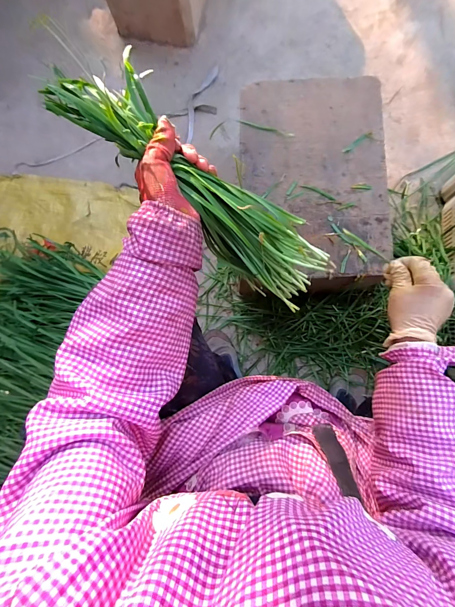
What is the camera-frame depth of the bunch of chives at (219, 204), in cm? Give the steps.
Opposite edges: (56, 72), (307, 288)
Real span parallel to the image plane: about 39.5 cm
Apparent span = sqrt((307 - 56)^2 + (288 - 72)^2) = 331 px
Focal length: about 280 px
Distance = focal length * real span / apparent span = 280 * 39.5 / 331 = 33.4 cm
